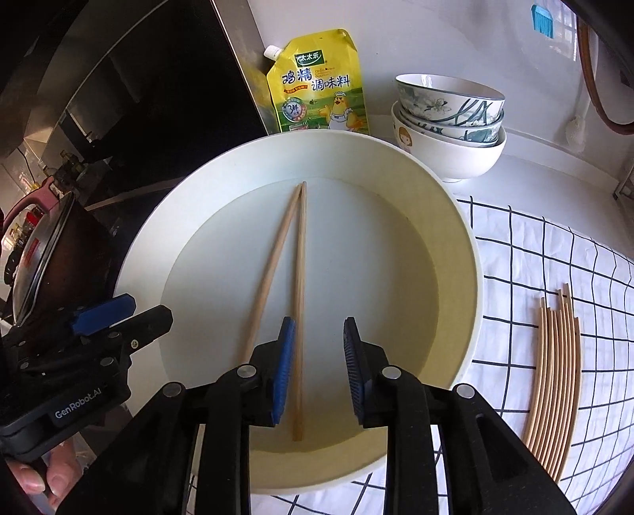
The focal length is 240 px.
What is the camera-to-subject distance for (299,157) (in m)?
0.235

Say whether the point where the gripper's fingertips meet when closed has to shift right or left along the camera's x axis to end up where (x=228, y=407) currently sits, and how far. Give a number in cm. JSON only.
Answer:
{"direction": "left", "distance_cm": 2.7}

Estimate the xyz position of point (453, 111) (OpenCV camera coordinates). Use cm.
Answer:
(11.5, -13.6, 15.2)

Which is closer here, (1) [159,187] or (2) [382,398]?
(2) [382,398]

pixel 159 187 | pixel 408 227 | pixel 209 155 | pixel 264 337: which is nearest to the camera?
pixel 264 337

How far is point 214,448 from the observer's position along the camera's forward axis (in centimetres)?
4.5

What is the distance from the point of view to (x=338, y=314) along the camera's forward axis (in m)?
0.178

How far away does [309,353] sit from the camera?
16.8cm

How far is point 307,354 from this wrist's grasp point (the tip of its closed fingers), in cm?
4.6

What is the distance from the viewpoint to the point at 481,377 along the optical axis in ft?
0.495

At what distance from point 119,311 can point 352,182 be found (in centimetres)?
24.3

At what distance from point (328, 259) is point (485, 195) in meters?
0.214

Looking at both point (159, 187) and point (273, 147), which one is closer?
point (273, 147)

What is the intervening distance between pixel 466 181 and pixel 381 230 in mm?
160

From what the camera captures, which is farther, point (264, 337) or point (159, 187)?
point (159, 187)

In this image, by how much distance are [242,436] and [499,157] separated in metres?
0.421

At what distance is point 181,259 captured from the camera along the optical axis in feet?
0.791

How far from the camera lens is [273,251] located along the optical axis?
21.5cm

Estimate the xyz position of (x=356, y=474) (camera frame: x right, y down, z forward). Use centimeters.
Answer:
(1.7, 9.2, 8.0)

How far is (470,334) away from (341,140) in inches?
7.56

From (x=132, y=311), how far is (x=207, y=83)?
0.873 feet

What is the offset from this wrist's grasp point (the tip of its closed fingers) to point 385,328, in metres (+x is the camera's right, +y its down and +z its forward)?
(0.047, 0.005, 0.037)

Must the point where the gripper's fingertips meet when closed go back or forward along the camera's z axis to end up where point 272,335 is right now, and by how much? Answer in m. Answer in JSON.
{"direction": "forward", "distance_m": 0.050}

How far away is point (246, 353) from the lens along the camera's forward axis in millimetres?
174

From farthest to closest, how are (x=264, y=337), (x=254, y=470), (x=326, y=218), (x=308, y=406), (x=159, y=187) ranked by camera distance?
(x=159, y=187)
(x=326, y=218)
(x=264, y=337)
(x=308, y=406)
(x=254, y=470)

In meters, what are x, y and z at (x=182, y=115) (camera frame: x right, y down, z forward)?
(-0.190, -0.217, 0.250)

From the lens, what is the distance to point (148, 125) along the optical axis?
26.4 cm
